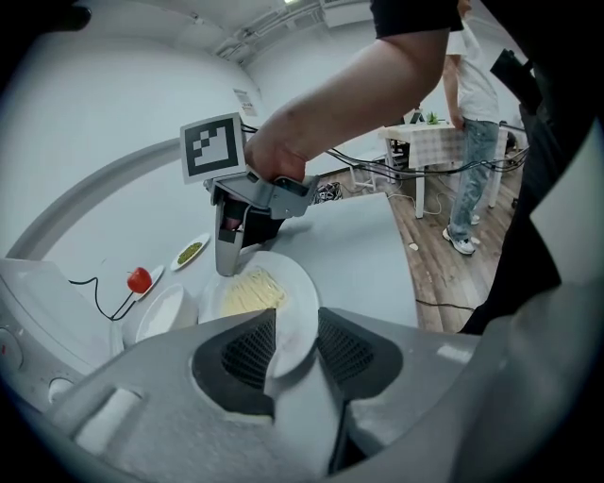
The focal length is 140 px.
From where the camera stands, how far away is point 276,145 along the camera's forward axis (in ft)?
0.464

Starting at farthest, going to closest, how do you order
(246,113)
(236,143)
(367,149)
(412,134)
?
(367,149)
(246,113)
(412,134)
(236,143)

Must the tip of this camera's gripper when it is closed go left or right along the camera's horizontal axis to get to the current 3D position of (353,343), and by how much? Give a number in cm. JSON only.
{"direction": "right", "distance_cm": 2.0}

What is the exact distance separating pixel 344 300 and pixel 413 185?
7.786 ft

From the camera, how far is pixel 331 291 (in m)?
0.125

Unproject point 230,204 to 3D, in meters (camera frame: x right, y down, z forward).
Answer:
(-0.078, -0.037, 0.147)

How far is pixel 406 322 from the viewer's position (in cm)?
7.9

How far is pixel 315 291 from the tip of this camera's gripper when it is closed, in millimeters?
18

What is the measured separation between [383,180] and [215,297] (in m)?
2.646

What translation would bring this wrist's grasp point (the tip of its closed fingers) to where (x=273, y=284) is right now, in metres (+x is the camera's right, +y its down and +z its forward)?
(-0.038, -0.003, 0.038)

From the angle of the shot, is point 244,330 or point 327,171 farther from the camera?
point 327,171

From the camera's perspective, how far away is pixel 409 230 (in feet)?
3.688

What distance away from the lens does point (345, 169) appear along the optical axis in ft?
9.343

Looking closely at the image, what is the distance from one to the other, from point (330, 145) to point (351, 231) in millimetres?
110

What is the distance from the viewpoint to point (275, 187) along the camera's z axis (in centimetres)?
15.4

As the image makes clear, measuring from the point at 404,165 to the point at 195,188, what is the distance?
3.254 metres

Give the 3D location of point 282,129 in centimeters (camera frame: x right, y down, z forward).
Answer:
(-2.0, -11.8, 13.2)

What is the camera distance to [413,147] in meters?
0.794

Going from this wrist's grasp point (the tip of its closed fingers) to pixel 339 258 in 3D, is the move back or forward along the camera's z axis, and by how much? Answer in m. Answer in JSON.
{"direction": "forward", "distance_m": 0.041}

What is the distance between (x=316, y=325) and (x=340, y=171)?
329.8cm

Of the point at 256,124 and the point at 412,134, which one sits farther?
the point at 256,124

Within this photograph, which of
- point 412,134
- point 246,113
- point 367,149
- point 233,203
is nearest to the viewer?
point 233,203

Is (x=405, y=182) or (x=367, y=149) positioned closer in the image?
(x=405, y=182)

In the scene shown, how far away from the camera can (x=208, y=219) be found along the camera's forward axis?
134.5 cm

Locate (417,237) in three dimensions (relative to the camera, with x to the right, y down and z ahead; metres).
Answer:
(1.002, -0.006, 1.033)

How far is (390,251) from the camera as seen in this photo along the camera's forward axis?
13.0cm

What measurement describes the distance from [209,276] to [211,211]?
1.469 m
